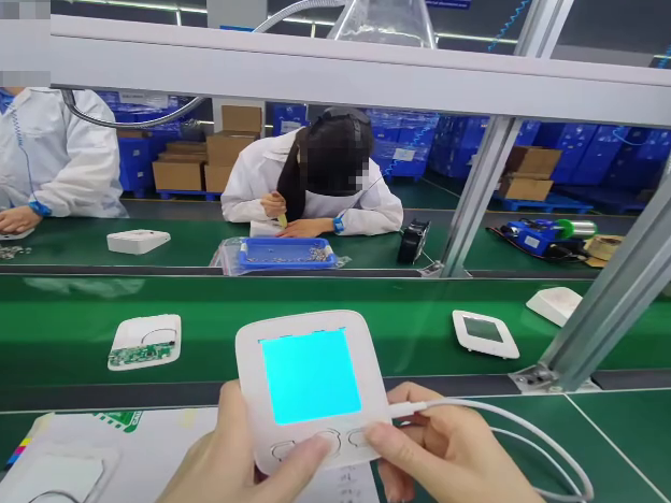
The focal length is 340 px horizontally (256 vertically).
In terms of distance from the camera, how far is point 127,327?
0.548 m

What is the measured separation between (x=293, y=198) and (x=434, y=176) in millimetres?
5182

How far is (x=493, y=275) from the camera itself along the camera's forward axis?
853 mm

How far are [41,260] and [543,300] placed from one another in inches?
45.20

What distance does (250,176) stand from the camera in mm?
982

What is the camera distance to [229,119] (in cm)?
379.1

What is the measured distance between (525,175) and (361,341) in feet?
16.253

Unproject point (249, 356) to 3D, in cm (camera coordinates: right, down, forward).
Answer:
(-5.9, 9.4, 23.7)

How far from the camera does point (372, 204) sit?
1.033 metres

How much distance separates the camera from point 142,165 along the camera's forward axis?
3.117 m

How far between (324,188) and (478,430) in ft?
2.452

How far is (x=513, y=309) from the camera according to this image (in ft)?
2.609

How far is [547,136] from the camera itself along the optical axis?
510.0 cm

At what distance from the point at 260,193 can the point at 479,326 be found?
739 mm

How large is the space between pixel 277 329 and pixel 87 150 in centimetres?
98.9

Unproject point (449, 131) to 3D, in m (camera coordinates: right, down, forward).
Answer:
(1.691, -2.378, 5.082)

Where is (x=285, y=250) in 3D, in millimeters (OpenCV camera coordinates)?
(-124, -3, 837)

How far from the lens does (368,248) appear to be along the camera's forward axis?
42.57 inches

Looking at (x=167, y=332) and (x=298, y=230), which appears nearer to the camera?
(x=167, y=332)
